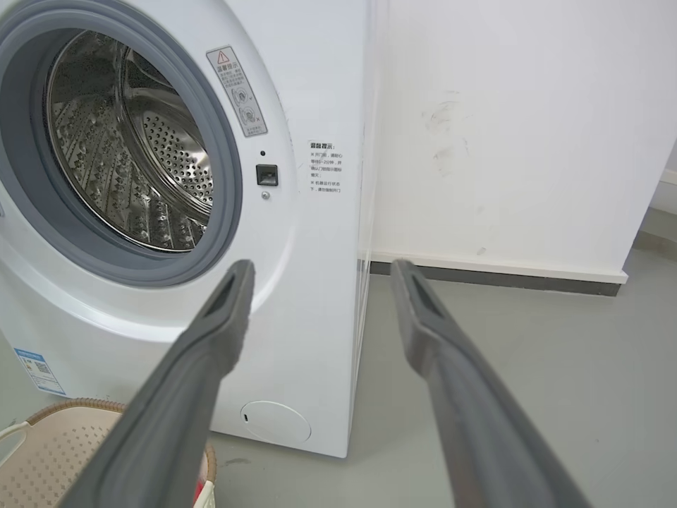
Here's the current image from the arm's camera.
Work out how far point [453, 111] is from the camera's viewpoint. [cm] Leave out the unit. 82.4
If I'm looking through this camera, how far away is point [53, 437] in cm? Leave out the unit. 47.2
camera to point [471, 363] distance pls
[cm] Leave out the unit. 7.9
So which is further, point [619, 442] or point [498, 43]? point [498, 43]
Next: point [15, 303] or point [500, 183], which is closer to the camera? point [15, 303]
